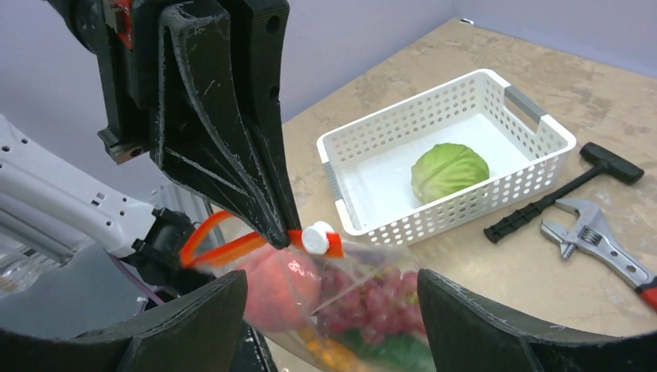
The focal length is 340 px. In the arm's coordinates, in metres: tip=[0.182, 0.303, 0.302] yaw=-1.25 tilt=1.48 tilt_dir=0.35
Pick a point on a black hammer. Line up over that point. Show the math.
Black hammer: at (565, 194)
Where the gripper would land: below the image
Offset right in the image: about 0.232 m
Offset up in the image: about 0.214 m
Image right, in the arm's axes = (cos(yaw), sin(yaw)) = (cos(-1.25), sin(-1.25)) = (0.315, -0.949)
Image up, in the arm's axes = (-sin(yaw), cos(yaw)) = (0.949, 0.315)
Move = offset right * image right + offset up * image up = 0.232 * (0.315, -0.949) + 0.214 * (0.949, 0.315) = (0.276, -0.153) m
Goal = tip + move = (0.182, 0.303) + (0.276, -0.153) = (0.458, 0.150) m
Distance to move = sqrt(0.276^2 + (-0.153)^2) = 0.316 m
Lined up before moving (within 0.02 m)? 0.316 >= 0.02, so no
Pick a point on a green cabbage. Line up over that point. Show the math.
Green cabbage: at (449, 170)
Where the gripper would land: below the image
Offset right in the image: about 0.091 m
Offset up in the image: about 0.228 m
Image right, in the arm's axes = (cos(yaw), sin(yaw)) = (cos(-1.25), sin(-1.25)) = (0.315, -0.949)
Image up, in the arm's axes = (-sin(yaw), cos(yaw)) = (0.949, 0.315)
Move = offset right * image right + offset up * image up = 0.091 * (0.315, -0.949) + 0.228 * (0.949, 0.315) = (0.245, -0.015) m
Goal = tip + move = (0.182, 0.303) + (0.245, -0.015) = (0.427, 0.288) m
Distance to move = sqrt(0.245^2 + (-0.015)^2) = 0.245 m
Lined up before moving (within 0.02 m)? 0.245 >= 0.02, so no
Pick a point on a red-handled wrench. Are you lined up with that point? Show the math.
Red-handled wrench: at (596, 248)
Where the gripper would land: below the image
Offset right in the image: about 0.228 m
Offset up in the image: about 0.132 m
Image right, in the arm's axes = (cos(yaw), sin(yaw)) = (cos(-1.25), sin(-1.25)) = (0.315, -0.949)
Image up, in the arm's axes = (-sin(yaw), cos(yaw)) = (0.949, 0.315)
Move = offset right * image right + offset up * image up = 0.228 * (0.315, -0.949) + 0.132 * (0.949, 0.315) = (0.197, -0.175) m
Goal = tip + move = (0.182, 0.303) + (0.197, -0.175) = (0.379, 0.128) m
Distance to move = sqrt(0.197^2 + (-0.175)^2) = 0.264 m
Lined up (within 0.02 m)? 0.264 >= 0.02, so no
